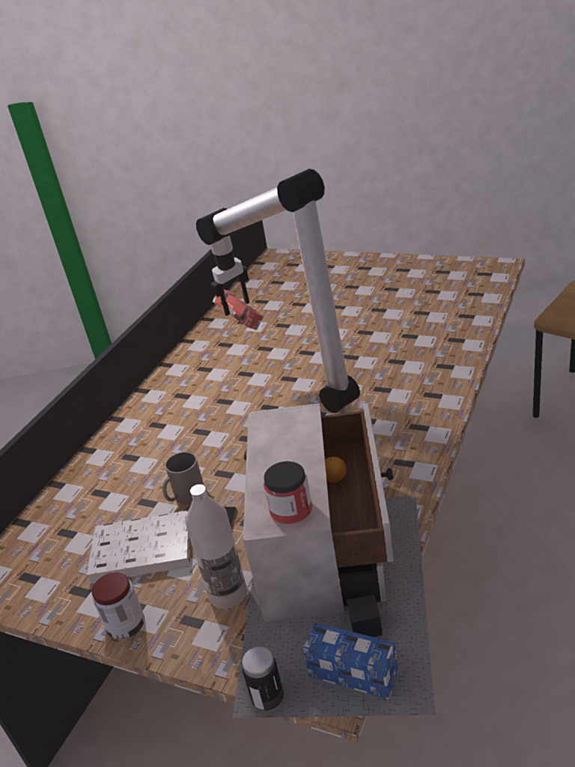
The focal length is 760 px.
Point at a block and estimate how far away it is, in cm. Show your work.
Pixel: (364, 616)
Edge pixels: (349, 620), (379, 614)
Span in the image = √((379 - 349)² + (620 - 614)²) = 31 px
True span ≈ 6.0 cm
Distance = focal length × true span / span in the image = 760 × 6.0 / 31 = 147.1 cm
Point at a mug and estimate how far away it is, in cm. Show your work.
Pixel: (183, 478)
Edge pixels: (181, 503), (186, 452)
Span in the image = √((186 - 181)² + (503 - 452)²) = 51 px
True span ≈ 13.2 cm
Distance = focal length × true span / span in the image = 760 × 13.2 / 51 = 196.7 cm
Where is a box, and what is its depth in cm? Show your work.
Pixel: (351, 660)
Edge pixels: (304, 646), (397, 672)
Span in the image = √((397 - 304)² + (672 - 646)²) = 97 px
True span ≈ 18.2 cm
Distance = focal length × true span / span in the image = 760 × 18.2 / 97 = 142.6 cm
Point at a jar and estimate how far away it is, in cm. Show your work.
Pixel: (287, 492)
Edge pixels: (281, 462), (294, 522)
Span in the image = √((294 - 281)² + (522 - 462)²) = 61 px
True span ≈ 12.0 cm
Distance = focal length × true span / span in the image = 760 × 12.0 / 61 = 149.5 cm
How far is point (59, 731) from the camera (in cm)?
228.7
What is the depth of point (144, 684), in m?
2.440
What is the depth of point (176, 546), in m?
1.801
